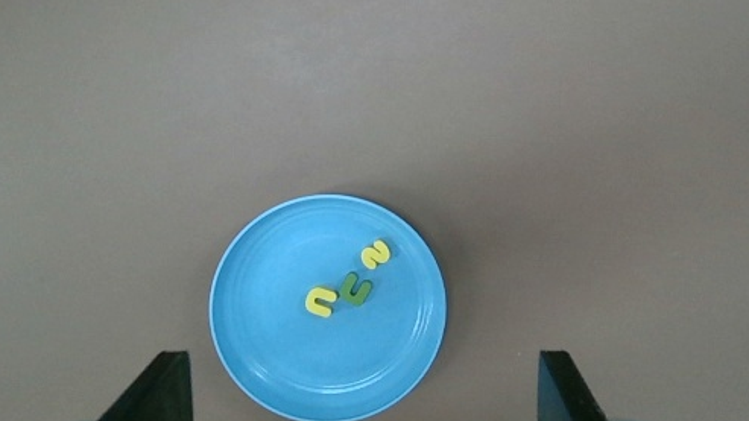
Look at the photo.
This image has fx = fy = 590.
In the wrist camera view, aligning the jaws with the blue plate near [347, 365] takes a move of 4.0 centimeters left and 16.5 centimeters down.
The fingertips would come level with the blue plate after a forward move of 33.6 centimeters.
